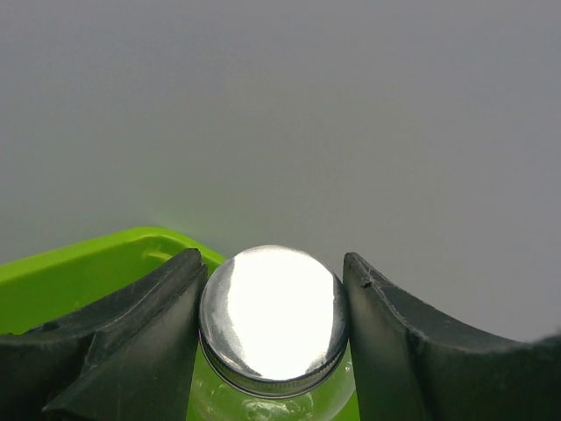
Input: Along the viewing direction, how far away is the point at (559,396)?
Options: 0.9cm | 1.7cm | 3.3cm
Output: 3.3cm
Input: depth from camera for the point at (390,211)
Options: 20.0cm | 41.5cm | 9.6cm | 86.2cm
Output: 41.5cm
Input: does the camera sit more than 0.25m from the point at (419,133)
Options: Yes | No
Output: Yes
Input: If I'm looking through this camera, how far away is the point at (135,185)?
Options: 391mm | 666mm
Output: 391mm
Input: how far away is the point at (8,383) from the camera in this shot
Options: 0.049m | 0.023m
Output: 0.049m
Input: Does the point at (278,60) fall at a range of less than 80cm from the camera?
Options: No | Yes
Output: Yes
